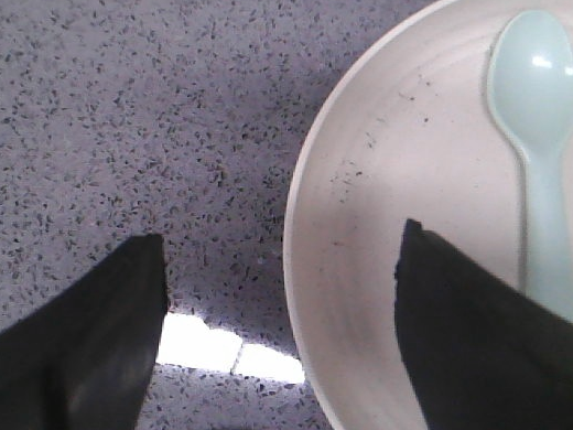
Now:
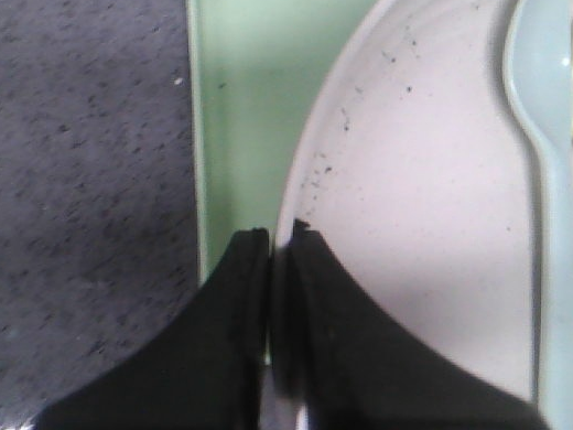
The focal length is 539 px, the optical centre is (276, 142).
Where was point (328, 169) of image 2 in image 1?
moved
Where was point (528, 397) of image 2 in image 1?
out of view
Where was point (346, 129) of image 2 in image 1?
moved
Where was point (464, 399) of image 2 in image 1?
on the gripper
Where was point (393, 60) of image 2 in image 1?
moved
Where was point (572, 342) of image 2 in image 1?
out of view
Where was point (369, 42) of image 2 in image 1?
moved
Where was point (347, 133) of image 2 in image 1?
moved
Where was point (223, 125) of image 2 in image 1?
out of view
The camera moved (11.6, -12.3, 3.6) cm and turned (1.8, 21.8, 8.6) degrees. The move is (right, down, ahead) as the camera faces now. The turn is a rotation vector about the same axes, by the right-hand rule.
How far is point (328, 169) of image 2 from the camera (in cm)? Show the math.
In image 1: it moved, so can't triangulate
Estimated depth ≈ 15.0 cm
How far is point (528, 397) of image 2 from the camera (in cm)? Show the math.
In image 1: out of view, so can't triangulate
Estimated depth ≈ 18.1 cm
